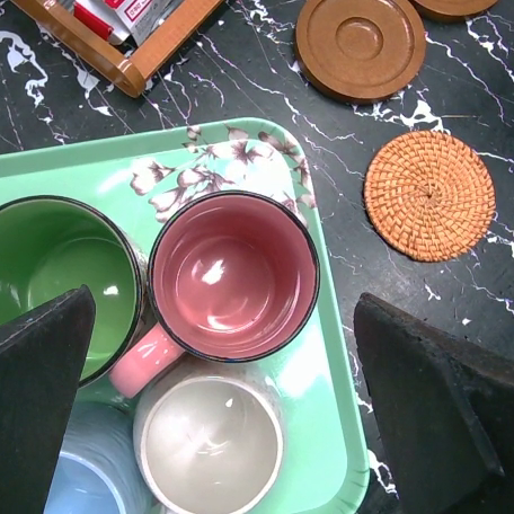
Forward gap along the approach axis between gripper tips and the pink mug at pixel column 232, row 277? Answer: About 4.5 in.
do i go right to grab the green mug at pixel column 43, row 272? (yes/no) Answer: No
Along the approach axis only, how far from the fingertips to the cream mug at pixel column 210, row 441? Answer: About 0.5 in, forward only.
If the end effector travels 2.2 in straight along where it's pointed, does it stop short of the green mug at pixel column 43, row 272? (yes/no) Answer: Yes
What lateral correction lines the TCP up with the pink mug at pixel column 232, row 277? Answer: Probably 0.2 in right.
How far apart sideways are the gripper tips and the cream mug at pixel column 210, row 441, and in what direction? Answer: Best guess: 0.4 in left.
